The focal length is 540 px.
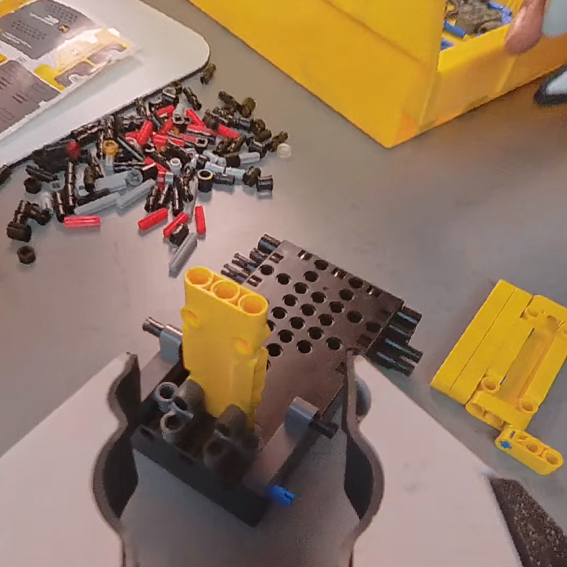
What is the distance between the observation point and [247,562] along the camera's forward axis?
6.43 inches

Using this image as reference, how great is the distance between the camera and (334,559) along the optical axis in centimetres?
16.8

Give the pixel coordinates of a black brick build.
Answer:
(264, 374)

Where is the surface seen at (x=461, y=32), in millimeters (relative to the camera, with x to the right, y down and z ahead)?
(116, -155, 426)

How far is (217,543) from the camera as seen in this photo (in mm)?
167

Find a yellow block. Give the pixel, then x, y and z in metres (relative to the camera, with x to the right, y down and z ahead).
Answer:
(222, 339), at (-0.017, 0.017, 0.144)

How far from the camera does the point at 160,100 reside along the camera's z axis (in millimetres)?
334

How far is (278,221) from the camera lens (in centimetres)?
28.4

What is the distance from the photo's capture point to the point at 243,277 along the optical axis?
0.772 feet

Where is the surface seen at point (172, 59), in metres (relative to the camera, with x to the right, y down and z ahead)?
(-0.069, -0.125, 0.367)

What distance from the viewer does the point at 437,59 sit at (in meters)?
0.281

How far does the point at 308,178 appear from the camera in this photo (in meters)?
0.309
